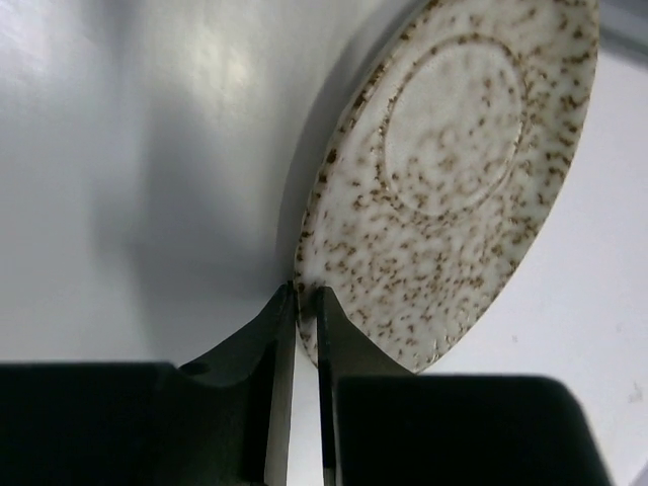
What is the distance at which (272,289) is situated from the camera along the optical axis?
0.485 feet

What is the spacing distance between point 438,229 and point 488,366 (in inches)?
4.79

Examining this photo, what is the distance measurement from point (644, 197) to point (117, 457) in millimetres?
281

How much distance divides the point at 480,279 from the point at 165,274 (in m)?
0.137

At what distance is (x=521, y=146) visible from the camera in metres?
0.160

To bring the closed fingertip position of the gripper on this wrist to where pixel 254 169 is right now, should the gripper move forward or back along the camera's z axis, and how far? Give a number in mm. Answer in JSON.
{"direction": "back", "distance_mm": 24}

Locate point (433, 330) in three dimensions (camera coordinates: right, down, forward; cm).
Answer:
(5.2, 4.0, 18.5)

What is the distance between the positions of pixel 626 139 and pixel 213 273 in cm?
20.5

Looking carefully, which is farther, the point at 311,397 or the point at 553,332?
the point at 553,332

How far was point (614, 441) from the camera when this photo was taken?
41.3 centimetres

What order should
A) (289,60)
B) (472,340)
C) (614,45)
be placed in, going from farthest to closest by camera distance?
(472,340)
(614,45)
(289,60)

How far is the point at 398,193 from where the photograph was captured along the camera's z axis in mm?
145

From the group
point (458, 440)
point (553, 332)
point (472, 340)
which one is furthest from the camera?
point (553, 332)

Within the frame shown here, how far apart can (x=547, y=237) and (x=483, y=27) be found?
11.8 cm

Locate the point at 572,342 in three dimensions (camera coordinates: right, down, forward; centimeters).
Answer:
(17.2, 6.7, 26.9)

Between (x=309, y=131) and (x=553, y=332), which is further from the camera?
(x=553, y=332)

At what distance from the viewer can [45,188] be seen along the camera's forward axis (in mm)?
104

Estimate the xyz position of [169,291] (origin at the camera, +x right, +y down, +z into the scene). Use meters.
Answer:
(-0.051, 0.015, 0.132)

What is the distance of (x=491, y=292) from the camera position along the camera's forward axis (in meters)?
0.191

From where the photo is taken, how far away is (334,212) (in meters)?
0.137

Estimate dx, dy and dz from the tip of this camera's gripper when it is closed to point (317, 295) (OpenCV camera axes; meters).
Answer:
(0.004, -0.001, -0.018)

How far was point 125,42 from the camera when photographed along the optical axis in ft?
0.320

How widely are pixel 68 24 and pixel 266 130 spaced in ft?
0.178

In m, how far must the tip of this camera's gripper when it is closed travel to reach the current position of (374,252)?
0.030

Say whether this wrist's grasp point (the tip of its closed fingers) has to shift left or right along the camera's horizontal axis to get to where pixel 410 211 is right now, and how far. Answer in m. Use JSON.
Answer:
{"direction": "right", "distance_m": 0.039}

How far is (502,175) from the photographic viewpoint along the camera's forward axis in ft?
0.534
